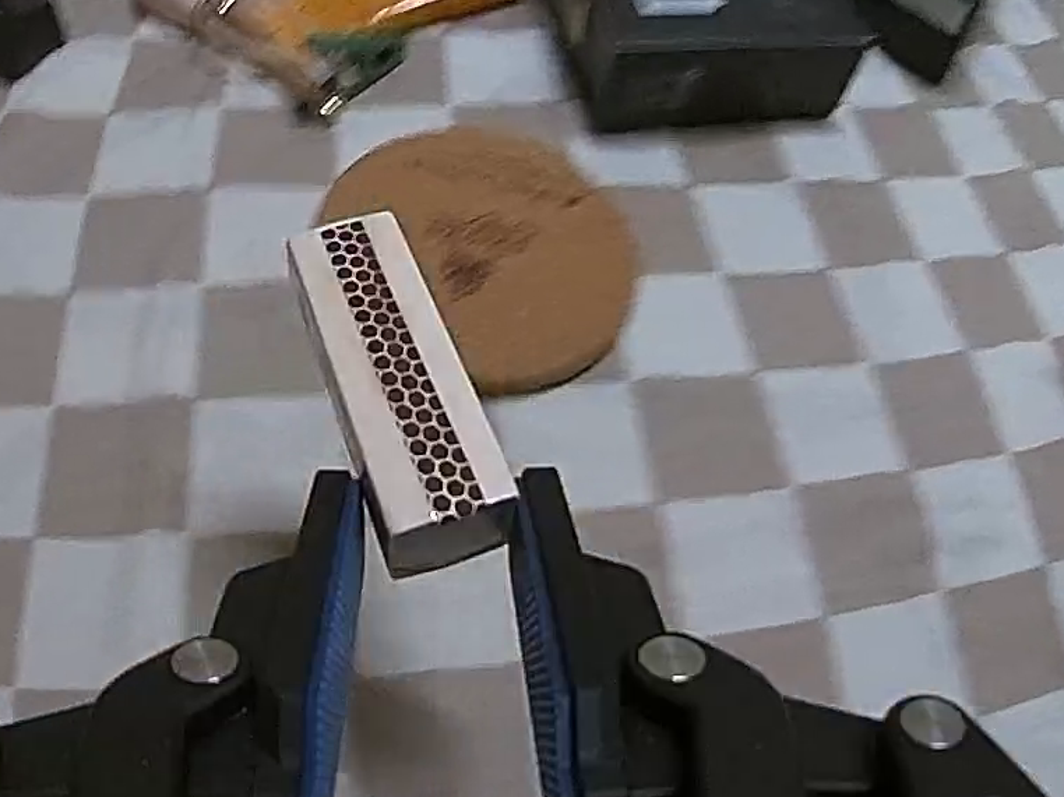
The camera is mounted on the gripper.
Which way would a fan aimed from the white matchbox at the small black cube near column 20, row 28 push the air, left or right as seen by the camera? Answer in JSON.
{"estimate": "left"}

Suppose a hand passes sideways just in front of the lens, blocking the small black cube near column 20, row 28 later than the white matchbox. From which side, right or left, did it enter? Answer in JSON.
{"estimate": "right"}

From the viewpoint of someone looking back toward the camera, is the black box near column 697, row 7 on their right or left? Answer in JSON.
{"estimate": "left"}

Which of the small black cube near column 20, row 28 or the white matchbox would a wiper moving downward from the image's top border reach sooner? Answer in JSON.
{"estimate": "the small black cube"}

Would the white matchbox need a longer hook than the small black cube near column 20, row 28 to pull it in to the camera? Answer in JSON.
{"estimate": "no"}

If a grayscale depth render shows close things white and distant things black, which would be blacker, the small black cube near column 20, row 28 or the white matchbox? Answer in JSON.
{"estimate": "the small black cube"}

